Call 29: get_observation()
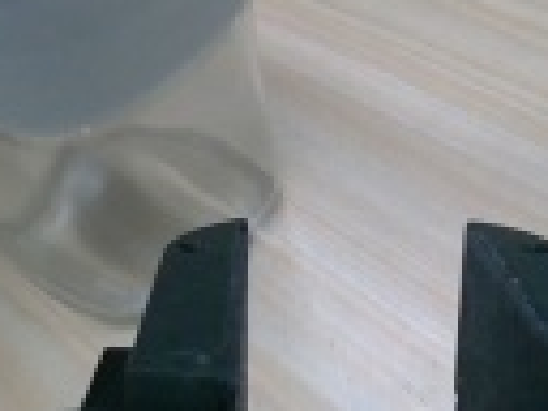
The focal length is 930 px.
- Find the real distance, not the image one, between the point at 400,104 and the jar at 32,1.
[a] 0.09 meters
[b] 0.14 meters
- b
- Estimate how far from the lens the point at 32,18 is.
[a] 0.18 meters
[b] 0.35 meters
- a
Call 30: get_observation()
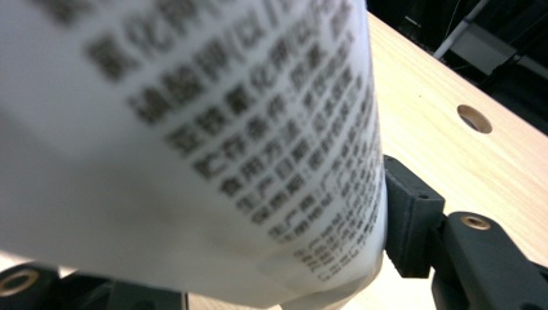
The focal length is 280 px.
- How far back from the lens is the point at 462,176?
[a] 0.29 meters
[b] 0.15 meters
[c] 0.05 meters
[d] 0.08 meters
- a
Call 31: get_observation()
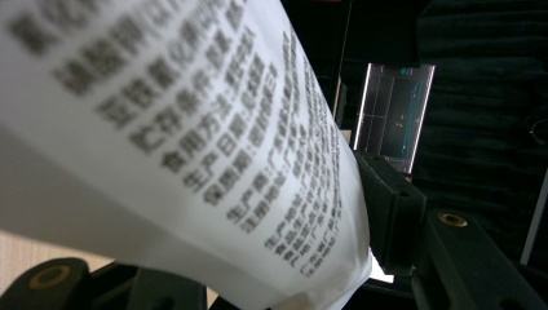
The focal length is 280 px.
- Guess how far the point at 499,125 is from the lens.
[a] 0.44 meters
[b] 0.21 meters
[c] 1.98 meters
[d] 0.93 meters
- c
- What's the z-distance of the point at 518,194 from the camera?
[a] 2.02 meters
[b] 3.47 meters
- a
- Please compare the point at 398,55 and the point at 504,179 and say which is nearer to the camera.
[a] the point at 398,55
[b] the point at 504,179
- a
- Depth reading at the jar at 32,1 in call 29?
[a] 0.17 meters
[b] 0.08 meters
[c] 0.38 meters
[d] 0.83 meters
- a
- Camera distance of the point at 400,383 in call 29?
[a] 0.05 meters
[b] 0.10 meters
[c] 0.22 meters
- c
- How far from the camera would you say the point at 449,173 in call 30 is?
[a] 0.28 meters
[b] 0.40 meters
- a
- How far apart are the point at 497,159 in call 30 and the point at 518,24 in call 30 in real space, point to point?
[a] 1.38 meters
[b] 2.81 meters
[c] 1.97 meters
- a
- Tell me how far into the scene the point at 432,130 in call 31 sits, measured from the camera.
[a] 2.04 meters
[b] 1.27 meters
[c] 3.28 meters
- a
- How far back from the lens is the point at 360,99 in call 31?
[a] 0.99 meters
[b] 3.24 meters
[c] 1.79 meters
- c
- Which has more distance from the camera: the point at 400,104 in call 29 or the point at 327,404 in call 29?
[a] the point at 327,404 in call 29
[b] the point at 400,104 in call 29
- b
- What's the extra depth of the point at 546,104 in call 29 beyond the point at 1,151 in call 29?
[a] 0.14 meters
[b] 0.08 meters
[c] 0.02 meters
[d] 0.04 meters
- b
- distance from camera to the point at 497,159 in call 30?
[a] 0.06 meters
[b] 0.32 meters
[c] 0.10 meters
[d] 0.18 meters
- b
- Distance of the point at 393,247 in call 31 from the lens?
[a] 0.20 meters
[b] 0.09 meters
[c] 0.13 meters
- b
